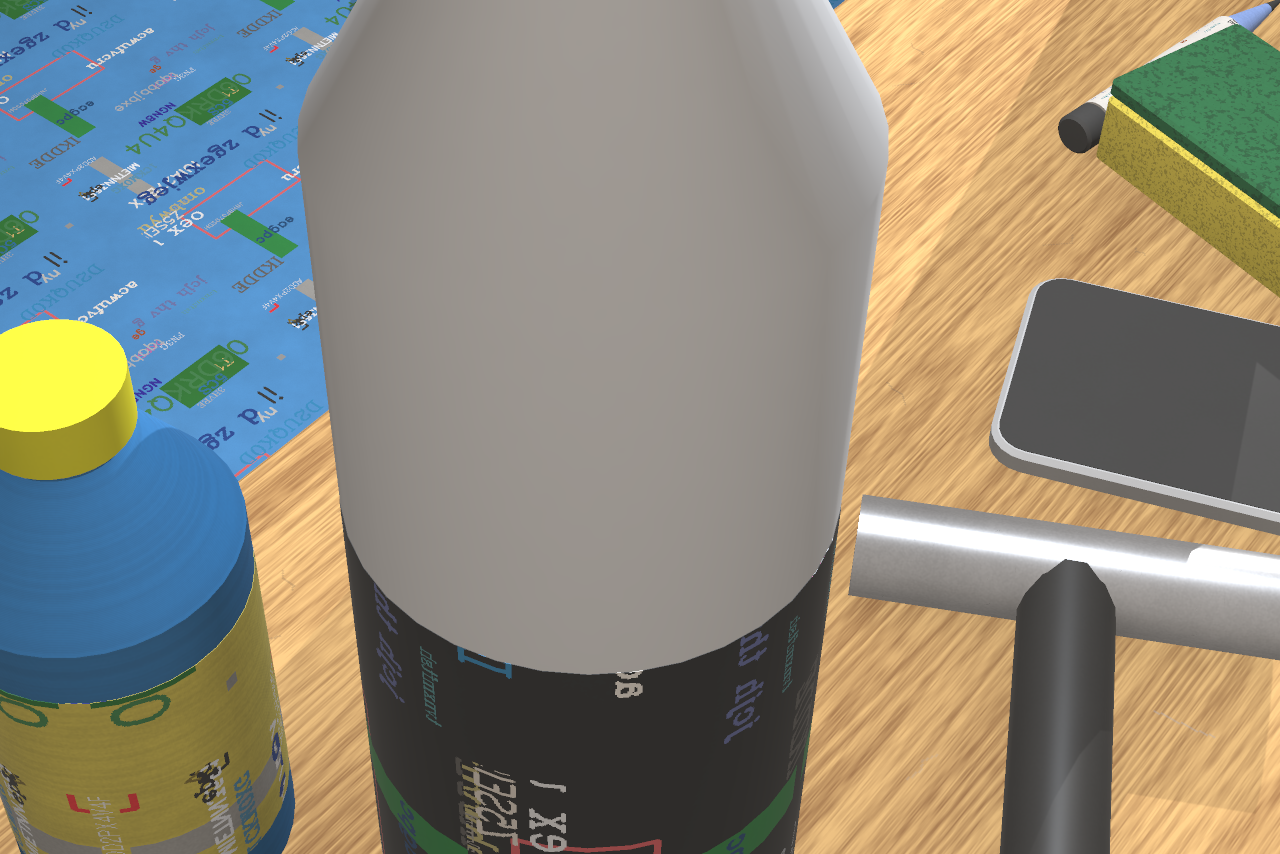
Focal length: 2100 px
Query: Find the distance between the bottle at (126,621) and the camera.
[A] 217 millimeters [B] 1408 millimeters [C] 405 millimeters [D] 755 millimeters
Result: [C]
Query: Identify whichever of the point at (1157,445) and the point at (261,735) lies farther from the camera.
[A] the point at (261,735) [B] the point at (1157,445)
Result: [B]
Query: Does the point at (410,471) or the point at (1044,715) sit farther from the camera?
[A] the point at (1044,715) [B] the point at (410,471)
Result: [A]
Query: From where this photo was taken, how far away is the point at (291,738)?
[A] 1114 millimeters [B] 516 millimeters
Result: [B]
